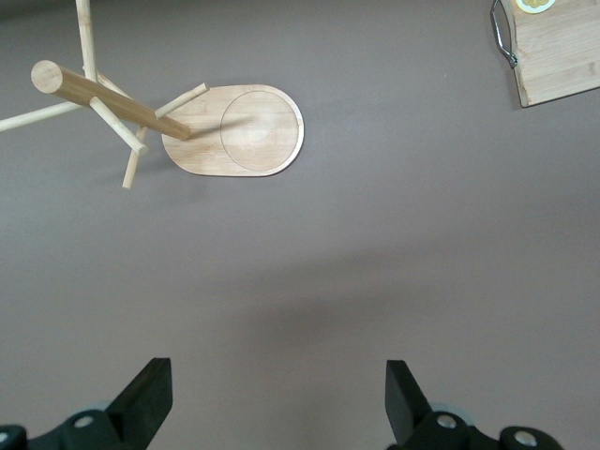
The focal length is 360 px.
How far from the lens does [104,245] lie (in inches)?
23.10

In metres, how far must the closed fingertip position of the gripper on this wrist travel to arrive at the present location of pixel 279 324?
0.44

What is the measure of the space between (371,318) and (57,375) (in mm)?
543

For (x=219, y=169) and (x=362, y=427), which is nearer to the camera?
(x=219, y=169)

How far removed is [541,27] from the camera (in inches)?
19.88

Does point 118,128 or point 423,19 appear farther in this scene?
point 423,19

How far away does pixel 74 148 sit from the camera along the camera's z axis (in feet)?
1.87

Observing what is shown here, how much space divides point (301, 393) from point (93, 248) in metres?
0.42

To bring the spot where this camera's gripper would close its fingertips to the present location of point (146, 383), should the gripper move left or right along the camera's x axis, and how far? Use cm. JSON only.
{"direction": "left", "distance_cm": 4.4}

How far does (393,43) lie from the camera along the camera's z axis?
1.745ft

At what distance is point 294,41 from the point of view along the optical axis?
1.763 ft

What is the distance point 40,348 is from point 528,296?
0.81 meters

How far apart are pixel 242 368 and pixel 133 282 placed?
0.750 ft

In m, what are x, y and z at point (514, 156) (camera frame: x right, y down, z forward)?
(0.319, -0.110, 0.544)

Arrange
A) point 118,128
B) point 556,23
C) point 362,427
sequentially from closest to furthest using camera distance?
point 118,128 < point 556,23 < point 362,427

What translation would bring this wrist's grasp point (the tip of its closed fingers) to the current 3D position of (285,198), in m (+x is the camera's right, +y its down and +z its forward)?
(-0.017, -0.110, 0.401)

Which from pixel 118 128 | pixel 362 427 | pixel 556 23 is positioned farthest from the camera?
pixel 362 427

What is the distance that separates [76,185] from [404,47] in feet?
1.81

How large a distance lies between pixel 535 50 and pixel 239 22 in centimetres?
42.8

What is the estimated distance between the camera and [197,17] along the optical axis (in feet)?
1.77

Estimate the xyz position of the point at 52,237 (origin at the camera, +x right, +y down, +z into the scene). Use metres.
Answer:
(-0.408, 0.014, 0.588)

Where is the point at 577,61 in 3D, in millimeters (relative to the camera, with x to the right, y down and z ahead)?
(386, -236, 508)

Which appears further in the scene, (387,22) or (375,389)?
(375,389)

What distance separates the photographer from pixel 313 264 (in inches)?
22.69

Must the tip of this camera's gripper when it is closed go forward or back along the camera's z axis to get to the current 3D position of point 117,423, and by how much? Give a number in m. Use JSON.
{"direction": "back", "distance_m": 0.053}

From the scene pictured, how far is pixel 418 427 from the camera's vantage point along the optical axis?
0.345ft

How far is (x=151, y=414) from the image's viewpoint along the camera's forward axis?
13.0cm
